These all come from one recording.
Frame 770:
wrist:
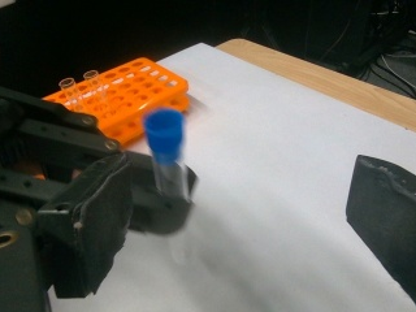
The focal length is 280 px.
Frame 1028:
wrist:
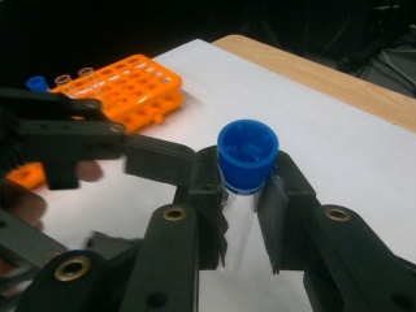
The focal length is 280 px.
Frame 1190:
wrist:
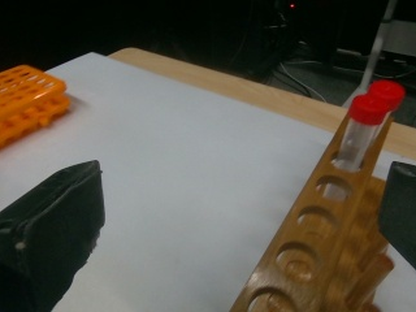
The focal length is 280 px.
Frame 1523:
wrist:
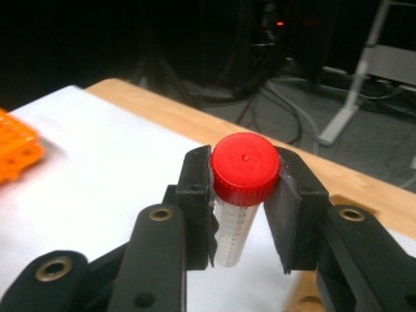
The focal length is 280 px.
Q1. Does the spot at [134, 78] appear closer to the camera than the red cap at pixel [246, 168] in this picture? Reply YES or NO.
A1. NO.

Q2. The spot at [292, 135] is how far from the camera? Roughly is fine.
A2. Approximately 147 cm.

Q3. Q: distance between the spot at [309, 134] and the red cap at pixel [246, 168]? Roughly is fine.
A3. Approximately 151 cm.

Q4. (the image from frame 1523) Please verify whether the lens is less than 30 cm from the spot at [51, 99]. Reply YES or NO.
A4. NO.

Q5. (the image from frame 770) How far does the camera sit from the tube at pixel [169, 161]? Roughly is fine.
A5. Approximately 11 cm.

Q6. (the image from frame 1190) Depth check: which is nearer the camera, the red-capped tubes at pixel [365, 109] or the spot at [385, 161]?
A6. The red-capped tubes at pixel [365, 109].

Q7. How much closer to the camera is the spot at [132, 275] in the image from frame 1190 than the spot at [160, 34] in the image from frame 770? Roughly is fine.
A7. 89 cm.

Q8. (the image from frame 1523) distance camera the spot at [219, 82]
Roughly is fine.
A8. Approximately 161 cm.

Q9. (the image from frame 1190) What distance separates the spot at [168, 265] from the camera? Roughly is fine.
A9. Approximately 24 cm.

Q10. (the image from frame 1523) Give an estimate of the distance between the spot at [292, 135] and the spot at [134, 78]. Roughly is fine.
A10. Approximately 92 cm.

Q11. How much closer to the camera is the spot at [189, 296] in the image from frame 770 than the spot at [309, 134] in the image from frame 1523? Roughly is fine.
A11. 126 cm.

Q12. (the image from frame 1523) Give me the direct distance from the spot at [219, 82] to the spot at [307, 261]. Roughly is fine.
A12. Approximately 160 cm.

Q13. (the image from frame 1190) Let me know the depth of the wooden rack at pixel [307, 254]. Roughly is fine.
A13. Approximately 15 cm.

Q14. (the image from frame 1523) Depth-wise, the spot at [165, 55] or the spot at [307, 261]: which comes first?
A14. The spot at [307, 261].

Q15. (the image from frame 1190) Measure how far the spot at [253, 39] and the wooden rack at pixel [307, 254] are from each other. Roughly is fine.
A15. Approximately 154 cm.

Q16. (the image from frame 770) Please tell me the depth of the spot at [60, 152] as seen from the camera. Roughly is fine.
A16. Approximately 15 cm.

